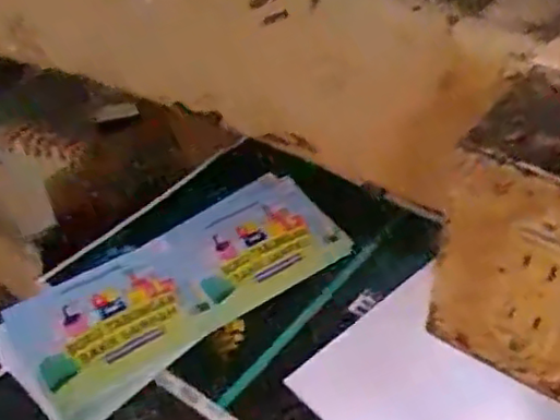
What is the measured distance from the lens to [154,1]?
56.5 cm

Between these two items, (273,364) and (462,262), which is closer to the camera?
(462,262)

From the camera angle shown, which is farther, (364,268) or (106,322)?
(364,268)

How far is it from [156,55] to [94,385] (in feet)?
0.946

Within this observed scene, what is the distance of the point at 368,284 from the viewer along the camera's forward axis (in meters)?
0.662

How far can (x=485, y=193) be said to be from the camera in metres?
0.332

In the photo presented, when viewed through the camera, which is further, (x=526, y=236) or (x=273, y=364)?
(x=273, y=364)

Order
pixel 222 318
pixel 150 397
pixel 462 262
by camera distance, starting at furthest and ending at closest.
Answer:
pixel 222 318 > pixel 150 397 > pixel 462 262

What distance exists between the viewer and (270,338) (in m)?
0.630

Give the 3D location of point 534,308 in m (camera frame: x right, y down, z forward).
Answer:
(0.123, 0.047, 0.347)

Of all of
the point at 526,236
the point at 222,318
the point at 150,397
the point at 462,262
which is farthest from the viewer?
the point at 222,318

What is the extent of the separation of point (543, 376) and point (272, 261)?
0.347 metres

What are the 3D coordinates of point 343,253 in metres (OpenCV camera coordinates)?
(0.061, 0.042, 0.694)

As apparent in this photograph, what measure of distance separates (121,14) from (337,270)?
11.94 inches

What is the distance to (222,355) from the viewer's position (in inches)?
24.38

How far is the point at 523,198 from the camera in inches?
12.56

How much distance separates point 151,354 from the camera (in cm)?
60.4

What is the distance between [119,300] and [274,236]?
162mm

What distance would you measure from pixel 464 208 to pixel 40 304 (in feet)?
1.326

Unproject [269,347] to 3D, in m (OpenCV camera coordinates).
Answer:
(-0.009, 0.118, 0.621)

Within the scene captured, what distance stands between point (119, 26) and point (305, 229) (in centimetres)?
26.3

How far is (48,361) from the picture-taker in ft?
1.926

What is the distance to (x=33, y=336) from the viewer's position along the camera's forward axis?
0.595 m
